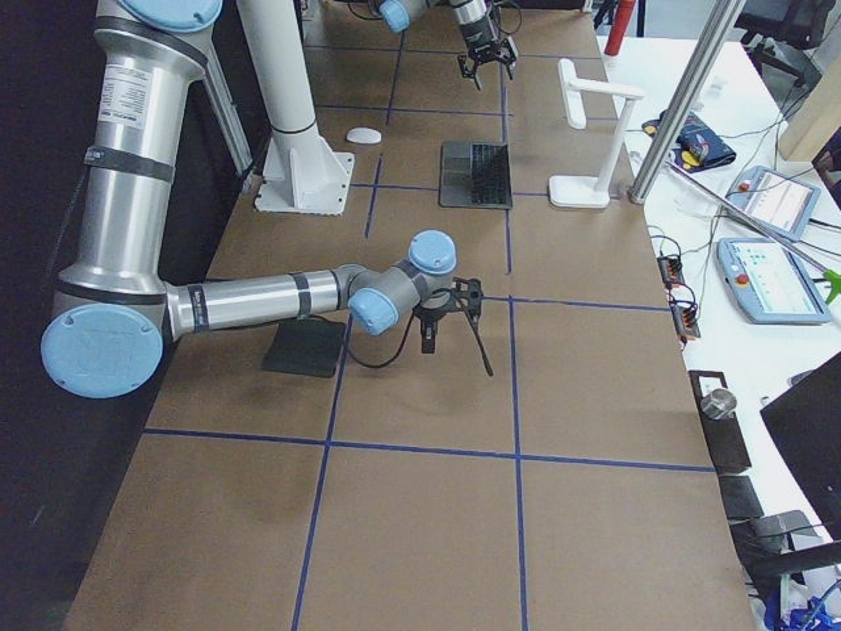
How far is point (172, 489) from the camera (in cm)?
97.4
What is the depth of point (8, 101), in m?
0.717
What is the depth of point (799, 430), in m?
0.919
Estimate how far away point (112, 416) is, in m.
1.082
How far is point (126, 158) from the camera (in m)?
0.543
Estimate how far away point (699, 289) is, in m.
1.367
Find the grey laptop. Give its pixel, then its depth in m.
(456, 184), 1.475 m
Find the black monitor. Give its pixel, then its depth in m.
(804, 421), 0.899 m
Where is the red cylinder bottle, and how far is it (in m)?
(620, 21), 2.013 m
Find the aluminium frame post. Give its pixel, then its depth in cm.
(656, 161), 131.8 cm
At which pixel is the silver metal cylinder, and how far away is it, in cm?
(720, 404), 108.3 cm
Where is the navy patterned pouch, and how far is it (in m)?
(698, 147), 1.715 m
